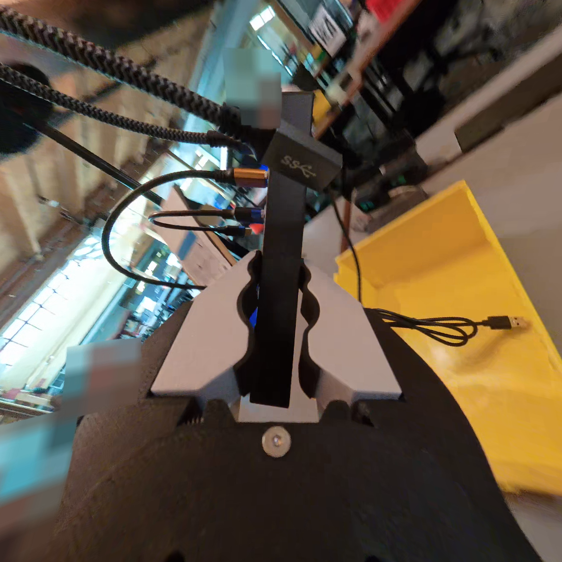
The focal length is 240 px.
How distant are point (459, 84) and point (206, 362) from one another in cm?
253.2

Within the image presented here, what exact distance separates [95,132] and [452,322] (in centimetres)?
646.0

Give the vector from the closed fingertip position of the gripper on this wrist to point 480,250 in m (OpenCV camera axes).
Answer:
(0.285, -0.030, 0.184)

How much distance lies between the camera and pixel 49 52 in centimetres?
175.9

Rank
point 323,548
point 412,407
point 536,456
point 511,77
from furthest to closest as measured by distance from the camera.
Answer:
1. point 511,77
2. point 536,456
3. point 412,407
4. point 323,548

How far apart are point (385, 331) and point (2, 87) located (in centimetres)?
160.2

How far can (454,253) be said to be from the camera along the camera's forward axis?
0.36m

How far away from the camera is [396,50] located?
138.3cm

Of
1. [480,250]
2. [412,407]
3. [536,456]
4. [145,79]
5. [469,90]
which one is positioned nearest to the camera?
[412,407]

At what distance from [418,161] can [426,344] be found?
0.38 meters

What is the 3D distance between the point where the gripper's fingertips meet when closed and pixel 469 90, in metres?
2.28

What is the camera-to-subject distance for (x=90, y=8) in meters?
2.13

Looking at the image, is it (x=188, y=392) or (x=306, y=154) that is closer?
(x=188, y=392)

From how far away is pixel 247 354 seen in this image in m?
0.07

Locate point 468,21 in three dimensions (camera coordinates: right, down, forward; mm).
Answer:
(1690, -2337, 2126)

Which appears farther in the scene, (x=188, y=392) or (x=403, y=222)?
(x=403, y=222)

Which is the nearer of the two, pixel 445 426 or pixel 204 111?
pixel 445 426

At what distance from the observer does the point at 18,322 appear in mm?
4576

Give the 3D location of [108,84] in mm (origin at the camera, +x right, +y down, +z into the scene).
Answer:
(-2820, -3217, 3853)

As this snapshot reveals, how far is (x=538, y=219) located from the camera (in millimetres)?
300

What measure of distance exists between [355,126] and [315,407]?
3604 mm

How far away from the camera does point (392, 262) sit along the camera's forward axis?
1.317 ft

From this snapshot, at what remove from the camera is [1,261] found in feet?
13.60

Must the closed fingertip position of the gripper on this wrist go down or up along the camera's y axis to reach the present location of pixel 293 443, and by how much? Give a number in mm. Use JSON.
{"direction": "down", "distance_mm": 49}

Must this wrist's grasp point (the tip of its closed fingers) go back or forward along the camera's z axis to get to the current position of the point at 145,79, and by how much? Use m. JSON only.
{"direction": "back", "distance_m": 0.071}

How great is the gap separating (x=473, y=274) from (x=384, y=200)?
11.74 inches

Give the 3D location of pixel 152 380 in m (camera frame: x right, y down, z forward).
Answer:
(-0.036, 0.028, 0.066)
